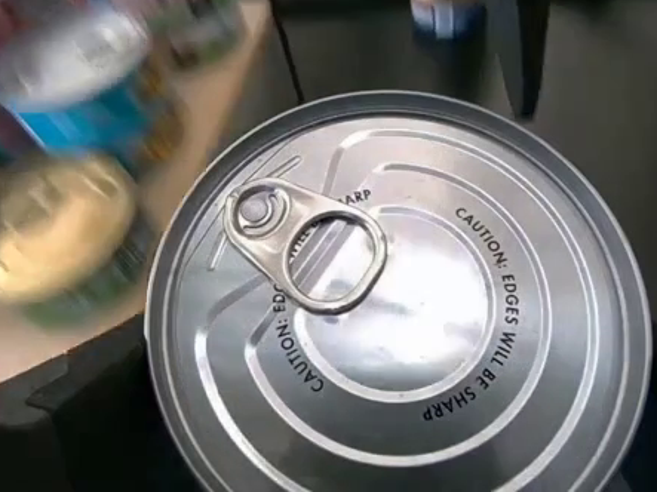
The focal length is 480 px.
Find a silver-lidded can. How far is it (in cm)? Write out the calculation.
Position in the image: (396, 300)
Edge pixels: (149, 291), (644, 291)
Size in the image = 644 - 149 = 495 px
True size ≈ 8.3 cm
Depth = focal length * true size / size in the image = 480 * 8.3 / 495 = 8.0 cm
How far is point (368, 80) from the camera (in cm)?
52.3
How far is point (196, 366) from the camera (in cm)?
7.9
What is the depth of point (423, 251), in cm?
8.3
